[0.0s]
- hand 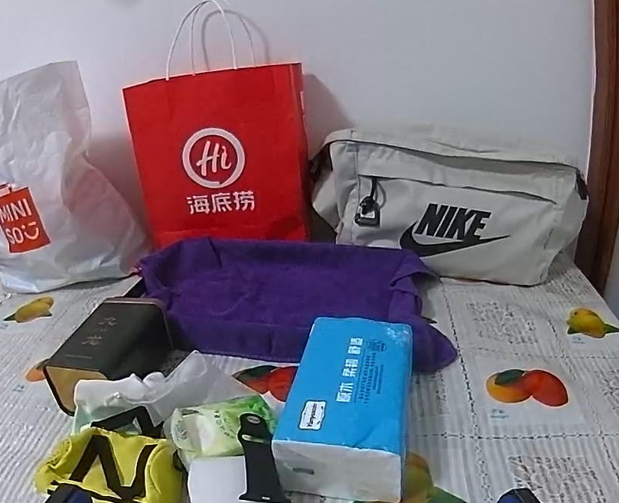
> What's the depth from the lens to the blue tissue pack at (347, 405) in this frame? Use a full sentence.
In camera coordinates, the blue tissue pack at (347, 405) has a depth of 313 mm.
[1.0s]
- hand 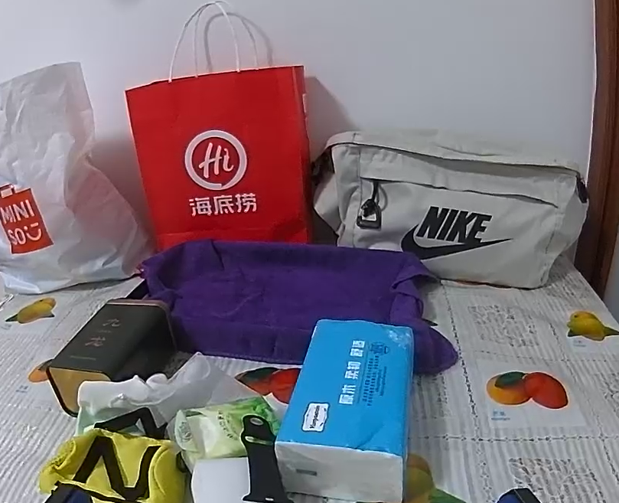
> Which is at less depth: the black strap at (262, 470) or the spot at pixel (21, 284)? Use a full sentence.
Of the two, the black strap at (262, 470) and the spot at pixel (21, 284), the one nearest the camera is the black strap at (262, 470).
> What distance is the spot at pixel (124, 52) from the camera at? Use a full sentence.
In this image, the depth of the spot at pixel (124, 52) is roughly 678 mm.
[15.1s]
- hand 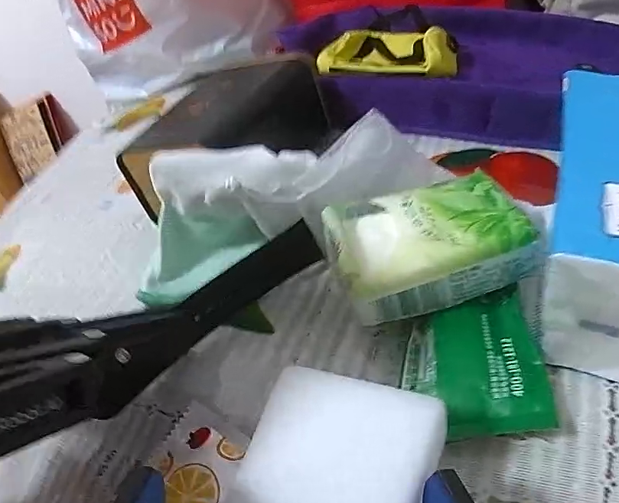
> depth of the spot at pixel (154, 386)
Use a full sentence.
The z-distance from the camera to the spot at pixel (154, 386) is 197 mm.
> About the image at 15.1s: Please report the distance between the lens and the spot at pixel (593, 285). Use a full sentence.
The camera's distance to the spot at pixel (593, 285) comes out to 125 mm.
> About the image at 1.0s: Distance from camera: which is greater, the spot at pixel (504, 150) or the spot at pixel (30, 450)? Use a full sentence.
Between the spot at pixel (30, 450) and the spot at pixel (504, 150), the one that lies farther from the camera is the spot at pixel (504, 150).
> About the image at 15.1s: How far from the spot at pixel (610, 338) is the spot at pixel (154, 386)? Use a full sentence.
The vector from the spot at pixel (154, 386) to the spot at pixel (610, 338) has a length of 186 mm.
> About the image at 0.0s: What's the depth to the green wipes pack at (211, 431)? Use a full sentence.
The green wipes pack at (211, 431) is at a depth of 324 mm.
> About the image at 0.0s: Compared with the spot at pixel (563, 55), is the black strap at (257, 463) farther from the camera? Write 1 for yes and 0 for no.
0
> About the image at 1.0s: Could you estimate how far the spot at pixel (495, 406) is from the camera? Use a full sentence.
The range from the camera to the spot at pixel (495, 406) is 386 mm.
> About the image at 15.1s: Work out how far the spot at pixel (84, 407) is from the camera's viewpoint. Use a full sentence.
The distance between the lens and the spot at pixel (84, 407) is 131 mm.
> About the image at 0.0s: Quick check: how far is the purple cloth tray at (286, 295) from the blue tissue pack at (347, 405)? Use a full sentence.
The real-world distance between the purple cloth tray at (286, 295) and the blue tissue pack at (347, 405) is approximately 273 mm.
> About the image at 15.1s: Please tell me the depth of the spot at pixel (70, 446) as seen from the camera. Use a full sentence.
The range from the camera to the spot at pixel (70, 446) is 183 mm.
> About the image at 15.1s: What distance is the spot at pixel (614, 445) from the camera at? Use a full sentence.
The spot at pixel (614, 445) lies at roughly 126 mm from the camera.
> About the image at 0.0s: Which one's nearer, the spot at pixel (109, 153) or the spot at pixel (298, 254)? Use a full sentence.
Between the spot at pixel (109, 153) and the spot at pixel (298, 254), the one more in the foreground is the spot at pixel (298, 254).
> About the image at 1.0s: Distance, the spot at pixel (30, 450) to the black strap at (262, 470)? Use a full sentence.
distance from the spot at pixel (30, 450) to the black strap at (262, 470) is roughly 245 mm
